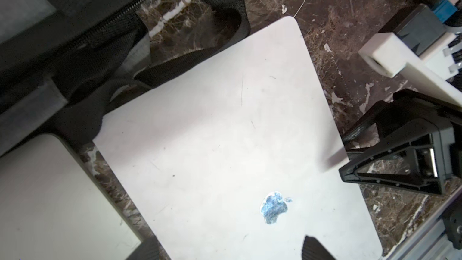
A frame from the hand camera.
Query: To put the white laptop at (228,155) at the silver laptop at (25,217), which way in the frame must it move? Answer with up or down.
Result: Down.
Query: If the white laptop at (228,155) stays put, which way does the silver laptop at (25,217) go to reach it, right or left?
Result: Right.
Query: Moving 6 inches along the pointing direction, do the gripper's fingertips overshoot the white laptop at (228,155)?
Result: Yes.
